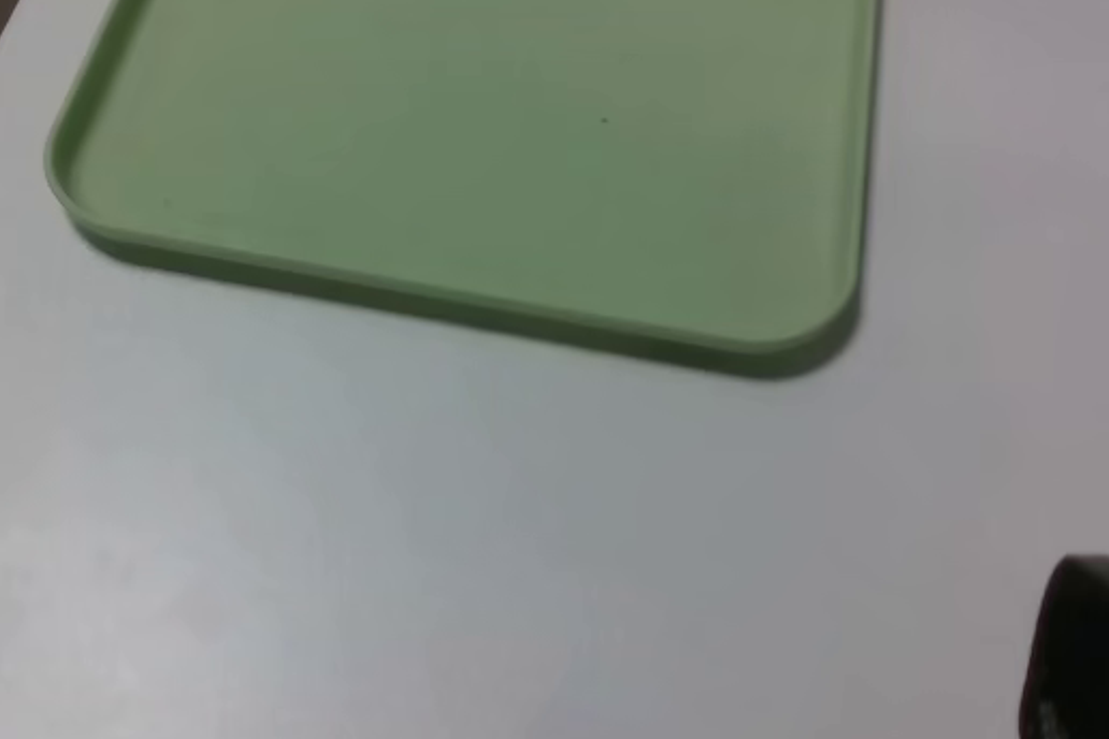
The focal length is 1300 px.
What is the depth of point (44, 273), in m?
0.419
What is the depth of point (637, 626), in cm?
35.6
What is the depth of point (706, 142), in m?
0.440
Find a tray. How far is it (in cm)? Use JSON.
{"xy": [519, 80], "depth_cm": 45.5}
